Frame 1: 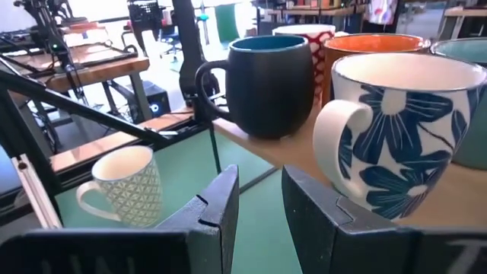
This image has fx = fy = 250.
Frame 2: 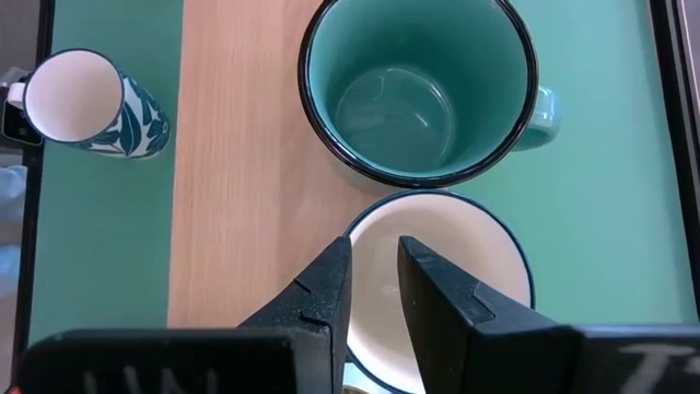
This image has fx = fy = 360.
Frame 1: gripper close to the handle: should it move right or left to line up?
left
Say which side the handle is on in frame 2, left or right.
right
